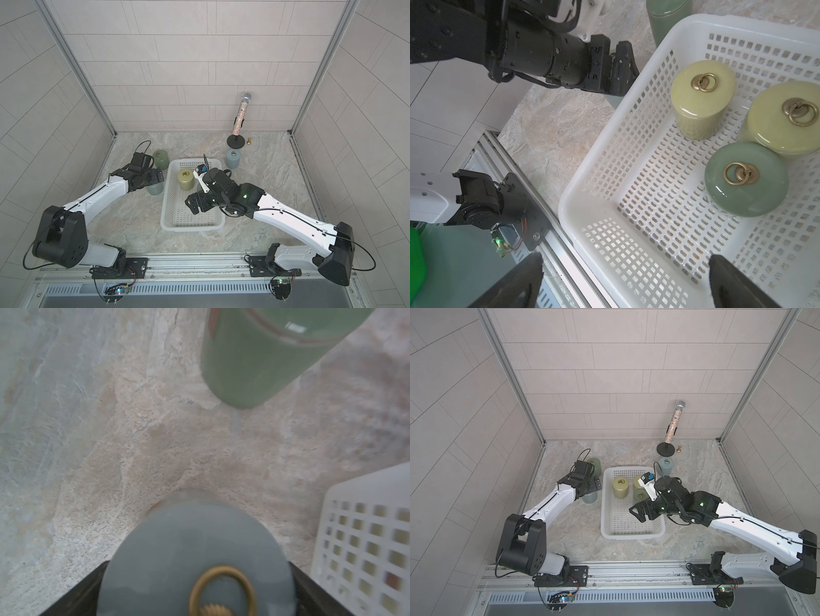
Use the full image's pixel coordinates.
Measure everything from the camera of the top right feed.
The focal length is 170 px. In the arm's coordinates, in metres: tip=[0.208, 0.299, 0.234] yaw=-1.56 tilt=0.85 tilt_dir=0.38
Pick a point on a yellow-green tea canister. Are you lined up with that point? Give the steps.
Yellow-green tea canister: at (702, 100)
Spot straight below the gripper: (676, 233)
Gap right in the image ≈ 0.058 m
Gap up in the image ≈ 0.160 m
Image right, in the arm's axes = (cos(yaw), sin(yaw)) = (cos(-1.56), sin(-1.56)) = (0.011, -1.000)
Image up, in the arm's axes = (-sin(yaw), cos(yaw)) = (1.000, 0.011)
Move = gap right × image right + gap up × image up = 0.058 × (0.011, -1.000) + 0.160 × (1.000, 0.011) = (0.161, -0.056) m
Target = tip + move = (0.208, 0.299) + (0.161, -0.056) = (0.369, 0.243) m
Distance to move = √(0.161² + (-0.056)²) = 0.170 m
Lined up (within 0.02 m)? 0.170 ≥ 0.02, so no
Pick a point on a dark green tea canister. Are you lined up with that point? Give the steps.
Dark green tea canister: at (746, 180)
Spot straight below the gripper: (676, 233)
Gap right in the image ≈ 0.091 m
Gap up in the image ≈ 0.059 m
Image right, in the arm's axes = (cos(yaw), sin(yaw)) = (cos(-1.56), sin(-1.56)) = (0.011, -1.000)
Image up, in the arm's axes = (-sin(yaw), cos(yaw)) = (1.000, 0.011)
Move = gap right × image right + gap up × image up = 0.091 × (0.011, -1.000) + 0.059 × (1.000, 0.011) = (0.060, -0.090) m
Target = tip + move = (0.208, 0.299) + (0.060, -0.090) = (0.268, 0.209) m
Distance to move = √(0.060² + (-0.090)²) = 0.108 m
Lined up (within 0.02 m)? 0.108 ≥ 0.02, so no
